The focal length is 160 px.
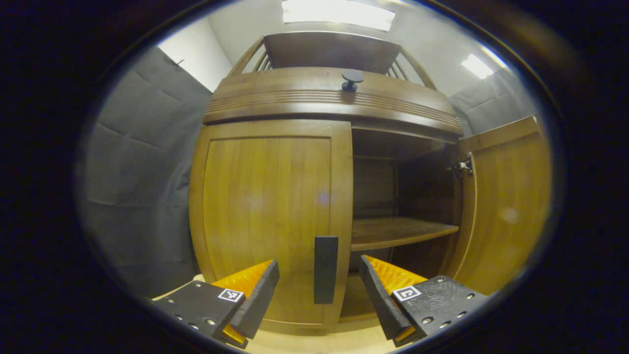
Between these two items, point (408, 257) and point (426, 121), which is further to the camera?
point (408, 257)

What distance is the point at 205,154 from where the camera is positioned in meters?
0.244

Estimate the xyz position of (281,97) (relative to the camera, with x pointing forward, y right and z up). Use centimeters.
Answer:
(26.6, -6.0, 18.3)

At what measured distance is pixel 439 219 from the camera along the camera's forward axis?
0.337 m

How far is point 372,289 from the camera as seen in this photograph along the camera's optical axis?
8.8 cm

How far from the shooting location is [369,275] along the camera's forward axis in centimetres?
10.6

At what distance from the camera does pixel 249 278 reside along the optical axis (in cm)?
9.8

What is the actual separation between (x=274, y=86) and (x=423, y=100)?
0.356 meters

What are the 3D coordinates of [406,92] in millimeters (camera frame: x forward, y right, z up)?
(275, 228, 238)

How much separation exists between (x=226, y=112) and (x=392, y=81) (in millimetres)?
393

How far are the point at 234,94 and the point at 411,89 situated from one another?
0.424 m

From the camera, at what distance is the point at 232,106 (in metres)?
0.262

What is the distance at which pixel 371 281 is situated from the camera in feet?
0.317

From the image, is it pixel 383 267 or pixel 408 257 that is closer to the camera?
pixel 383 267

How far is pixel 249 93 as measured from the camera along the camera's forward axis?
0.881 feet

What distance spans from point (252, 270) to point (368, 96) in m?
0.367

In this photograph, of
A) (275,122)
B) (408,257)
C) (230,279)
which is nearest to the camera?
(230,279)

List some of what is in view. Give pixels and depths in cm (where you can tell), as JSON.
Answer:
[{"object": "inner shelf", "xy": [398, 229]}, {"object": "wooden shoe cabinet", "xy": [325, 99], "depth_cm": 26.5}, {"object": "round knob", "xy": [350, 78]}]
